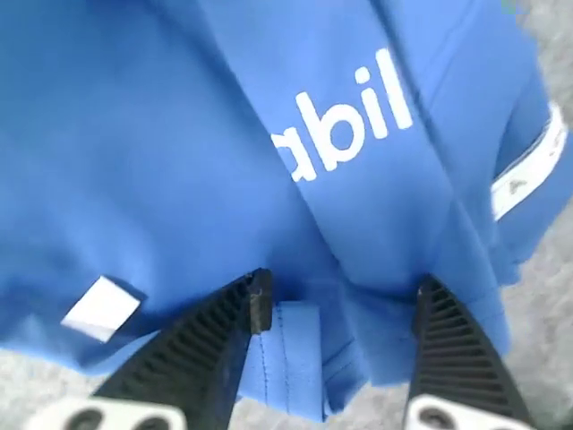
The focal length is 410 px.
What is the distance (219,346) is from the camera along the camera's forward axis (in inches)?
3.81

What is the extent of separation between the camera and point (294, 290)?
14.1 cm

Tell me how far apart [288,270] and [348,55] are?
71 millimetres

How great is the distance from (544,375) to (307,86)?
6.39 inches

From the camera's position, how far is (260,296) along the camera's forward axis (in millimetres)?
118

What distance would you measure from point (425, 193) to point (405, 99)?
0.030 metres

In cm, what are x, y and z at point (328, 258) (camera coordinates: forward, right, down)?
(13.8, 1.5, 1.6)

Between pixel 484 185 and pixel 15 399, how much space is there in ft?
0.755

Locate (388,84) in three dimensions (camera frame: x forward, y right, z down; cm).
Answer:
(11.7, 3.0, -3.6)

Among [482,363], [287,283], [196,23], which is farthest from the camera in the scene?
[287,283]

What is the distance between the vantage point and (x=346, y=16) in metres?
0.111

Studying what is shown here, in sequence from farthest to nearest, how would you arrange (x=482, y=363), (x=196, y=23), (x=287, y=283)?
(x=287, y=283) → (x=196, y=23) → (x=482, y=363)

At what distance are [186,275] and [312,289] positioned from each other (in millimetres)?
44

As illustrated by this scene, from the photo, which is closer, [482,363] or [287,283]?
[482,363]

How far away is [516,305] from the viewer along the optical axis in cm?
15.9

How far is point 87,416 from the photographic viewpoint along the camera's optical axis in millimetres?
71

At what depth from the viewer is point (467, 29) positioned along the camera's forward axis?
11.1 centimetres

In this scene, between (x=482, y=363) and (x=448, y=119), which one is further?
(x=448, y=119)

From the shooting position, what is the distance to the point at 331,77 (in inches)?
4.62

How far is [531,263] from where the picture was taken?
0.493 feet

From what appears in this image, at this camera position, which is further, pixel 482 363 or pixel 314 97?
pixel 314 97

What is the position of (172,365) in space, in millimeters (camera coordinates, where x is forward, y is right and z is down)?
(87, -24, 33)
